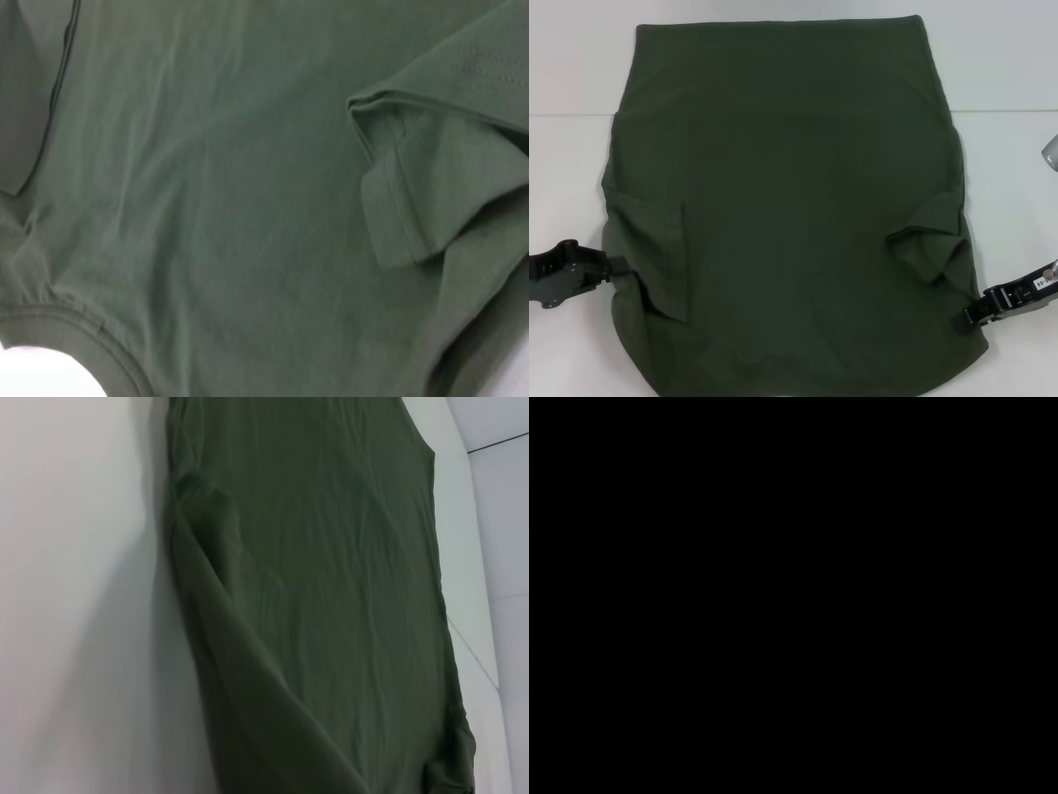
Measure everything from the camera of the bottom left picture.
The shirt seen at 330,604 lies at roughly 15 inches from the camera.
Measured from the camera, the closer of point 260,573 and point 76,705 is point 76,705.
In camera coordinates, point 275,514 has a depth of 13 inches.
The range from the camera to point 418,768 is 18 inches.
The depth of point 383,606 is 18 inches.
